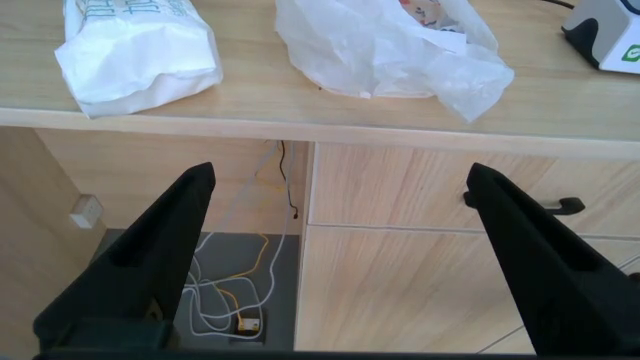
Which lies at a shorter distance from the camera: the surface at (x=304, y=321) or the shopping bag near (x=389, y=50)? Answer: the shopping bag near (x=389, y=50)
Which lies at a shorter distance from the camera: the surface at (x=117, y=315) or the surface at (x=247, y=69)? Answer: the surface at (x=117, y=315)
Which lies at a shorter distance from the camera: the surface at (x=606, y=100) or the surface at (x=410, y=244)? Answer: the surface at (x=606, y=100)
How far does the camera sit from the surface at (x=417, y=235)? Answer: 40.4 centimeters
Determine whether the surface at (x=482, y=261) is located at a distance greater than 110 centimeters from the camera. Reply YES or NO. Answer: NO
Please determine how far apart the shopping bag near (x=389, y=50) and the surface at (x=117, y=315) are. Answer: 22.0 centimeters
